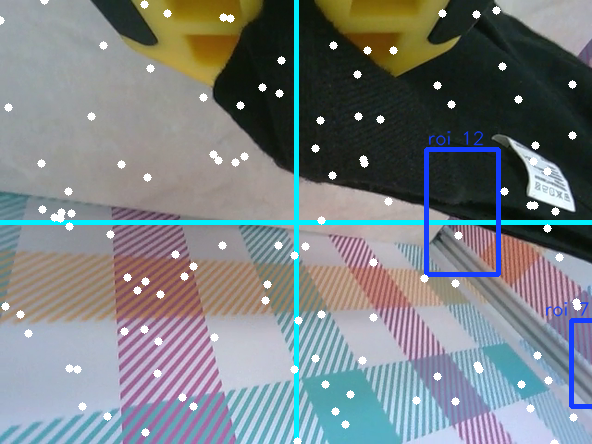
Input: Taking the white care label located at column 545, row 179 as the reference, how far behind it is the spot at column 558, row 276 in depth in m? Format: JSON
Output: {"estimate_m": 0.541}
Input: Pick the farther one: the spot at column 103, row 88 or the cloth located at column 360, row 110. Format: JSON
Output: {"estimate": "spot at column 103, row 88"}
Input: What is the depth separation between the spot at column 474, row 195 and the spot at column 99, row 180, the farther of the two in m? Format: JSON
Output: {"estimate_m": 0.325}
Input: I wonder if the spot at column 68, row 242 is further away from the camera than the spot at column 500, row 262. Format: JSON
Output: {"estimate": false}
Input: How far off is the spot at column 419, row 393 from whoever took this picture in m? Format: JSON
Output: {"estimate_m": 0.441}
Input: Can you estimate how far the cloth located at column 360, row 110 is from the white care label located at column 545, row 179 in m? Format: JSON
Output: {"estimate_m": 0.090}
